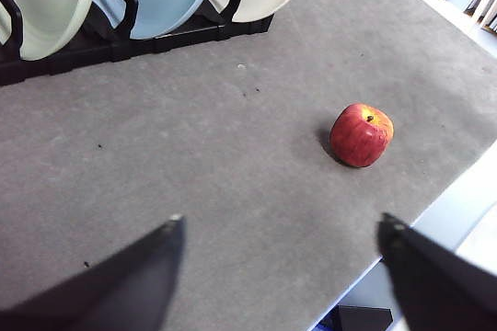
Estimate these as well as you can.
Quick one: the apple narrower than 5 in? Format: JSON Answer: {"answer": true}
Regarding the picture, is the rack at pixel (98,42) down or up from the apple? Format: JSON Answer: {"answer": "up"}
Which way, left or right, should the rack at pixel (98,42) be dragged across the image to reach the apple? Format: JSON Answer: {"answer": "right"}
